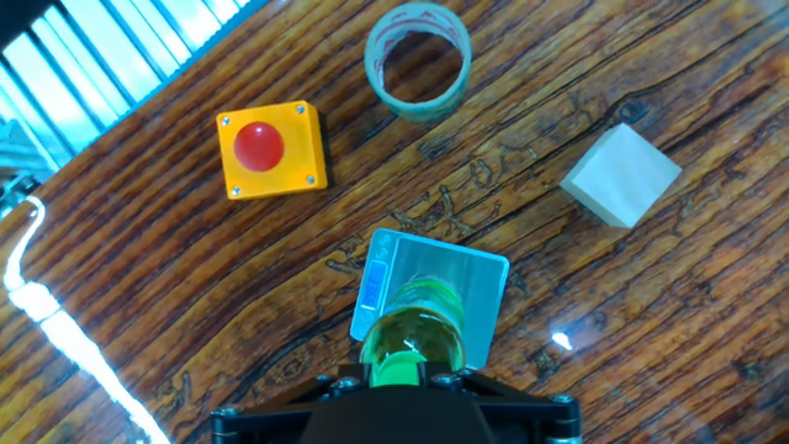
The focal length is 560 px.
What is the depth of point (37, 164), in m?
0.553
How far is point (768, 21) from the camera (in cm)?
47.5
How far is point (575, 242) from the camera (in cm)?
49.9
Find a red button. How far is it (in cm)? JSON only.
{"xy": [259, 139], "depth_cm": 44.2}
